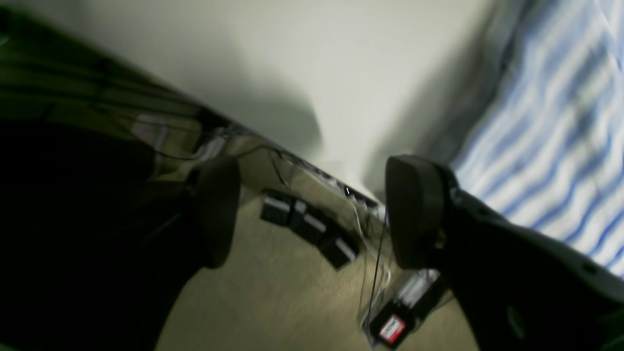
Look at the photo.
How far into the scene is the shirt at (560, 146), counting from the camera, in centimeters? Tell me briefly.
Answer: Seen from the camera, the shirt at (560, 146) lies at a depth of 14.8 centimeters.
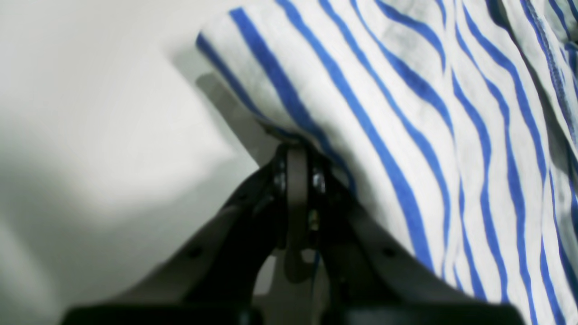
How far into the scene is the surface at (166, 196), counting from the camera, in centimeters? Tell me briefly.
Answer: Seen from the camera, the surface at (166, 196) lies at a depth of 10.6 centimeters.
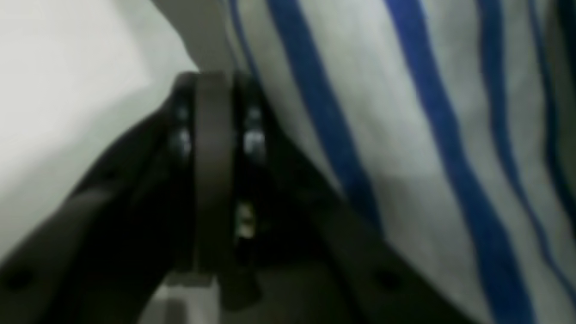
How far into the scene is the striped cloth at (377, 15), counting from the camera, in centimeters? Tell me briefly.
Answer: Seen from the camera, the striped cloth at (377, 15) lies at a depth of 10.3 centimeters.
